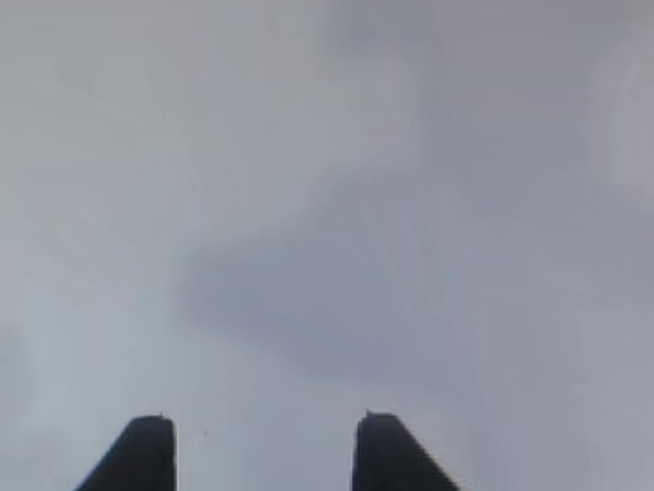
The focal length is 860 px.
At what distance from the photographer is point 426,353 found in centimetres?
26.7

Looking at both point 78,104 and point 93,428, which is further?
point 78,104

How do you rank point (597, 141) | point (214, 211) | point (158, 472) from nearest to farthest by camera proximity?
point (158, 472) → point (214, 211) → point (597, 141)

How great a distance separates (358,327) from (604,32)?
13.2 centimetres

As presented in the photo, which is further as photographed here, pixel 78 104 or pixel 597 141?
pixel 597 141

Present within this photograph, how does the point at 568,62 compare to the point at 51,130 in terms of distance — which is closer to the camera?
the point at 51,130

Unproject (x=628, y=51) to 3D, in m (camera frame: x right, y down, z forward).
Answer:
(0.100, -0.065, 0.302)

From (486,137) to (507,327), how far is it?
62mm

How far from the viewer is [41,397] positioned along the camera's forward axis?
24.7 centimetres

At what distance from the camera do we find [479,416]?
0.871ft

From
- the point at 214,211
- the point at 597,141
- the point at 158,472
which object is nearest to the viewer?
the point at 158,472

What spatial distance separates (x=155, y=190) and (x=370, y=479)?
17.9cm

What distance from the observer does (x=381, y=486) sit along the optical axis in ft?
0.32

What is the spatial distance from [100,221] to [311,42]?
0.09 meters

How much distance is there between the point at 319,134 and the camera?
0.28 m

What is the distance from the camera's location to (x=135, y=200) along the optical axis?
265 mm

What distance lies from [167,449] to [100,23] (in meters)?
0.20

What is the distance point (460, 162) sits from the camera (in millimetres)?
283

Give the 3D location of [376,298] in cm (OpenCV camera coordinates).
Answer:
(1.5, 1.7, 26.9)

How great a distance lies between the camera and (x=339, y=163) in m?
0.28

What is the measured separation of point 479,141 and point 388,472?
0.20 metres

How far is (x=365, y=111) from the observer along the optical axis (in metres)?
0.28

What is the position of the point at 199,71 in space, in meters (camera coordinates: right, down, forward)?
(-0.042, -0.057, 0.278)
